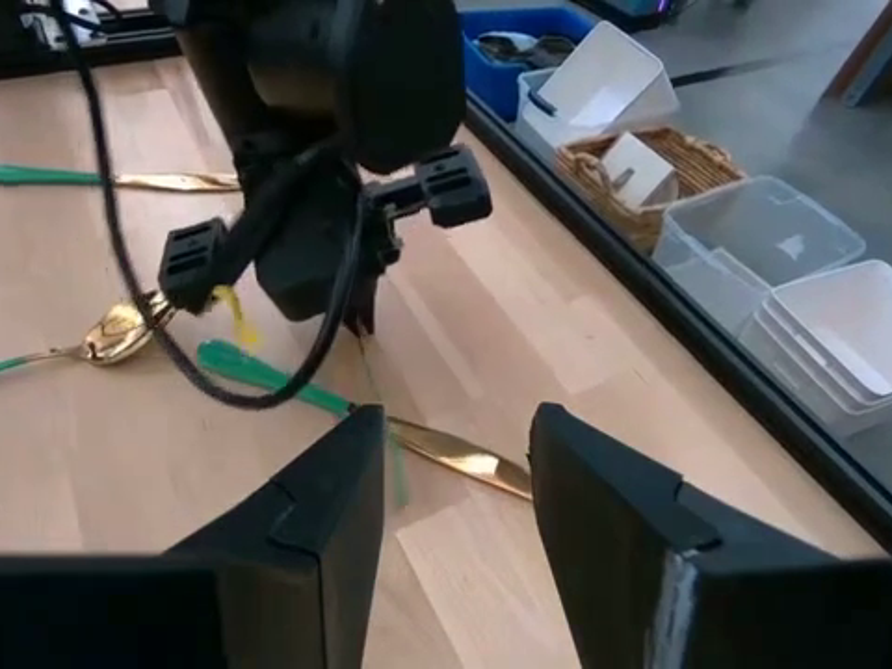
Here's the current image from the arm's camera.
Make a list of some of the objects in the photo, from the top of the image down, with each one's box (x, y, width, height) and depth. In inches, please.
1. white plastic bin: [515, 22, 163, 134], 75.0 in
2. clear plastic container: [515, 69, 46, 91], 80.0 in
3. brown wicker basket: [558, 126, 187, 127], 73.3 in
4. white plastic bin: [652, 177, 214, 157], 73.7 in
5. gold spoon green handle: [197, 340, 334, 160], 13.3 in
6. gold knife green handle: [197, 340, 160, 78], 14.4 in

